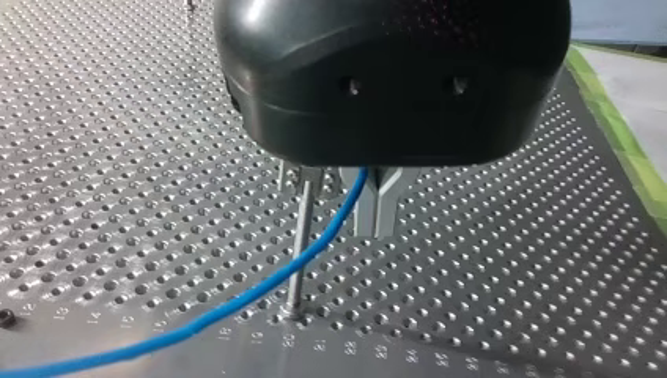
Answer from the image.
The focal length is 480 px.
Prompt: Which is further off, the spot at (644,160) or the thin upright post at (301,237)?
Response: spot at (644,160)

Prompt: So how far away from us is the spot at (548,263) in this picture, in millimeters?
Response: 392

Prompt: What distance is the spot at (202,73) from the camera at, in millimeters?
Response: 540

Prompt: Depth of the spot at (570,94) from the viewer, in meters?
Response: 0.647

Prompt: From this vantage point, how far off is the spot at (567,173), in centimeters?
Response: 49.9

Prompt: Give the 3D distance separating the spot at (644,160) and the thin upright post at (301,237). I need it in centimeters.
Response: 46.5

